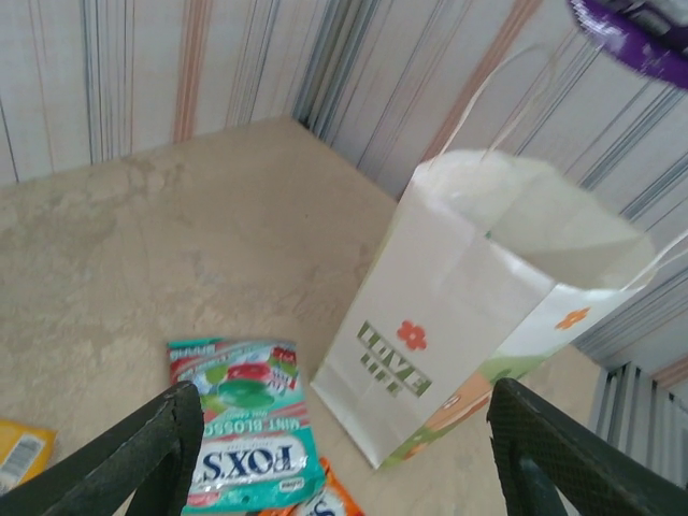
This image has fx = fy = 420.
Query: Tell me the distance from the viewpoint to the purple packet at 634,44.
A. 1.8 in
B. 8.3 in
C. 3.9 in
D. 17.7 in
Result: B
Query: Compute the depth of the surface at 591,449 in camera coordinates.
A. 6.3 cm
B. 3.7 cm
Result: A
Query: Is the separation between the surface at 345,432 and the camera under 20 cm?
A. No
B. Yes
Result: A
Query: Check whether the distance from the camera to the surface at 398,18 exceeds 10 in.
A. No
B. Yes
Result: B
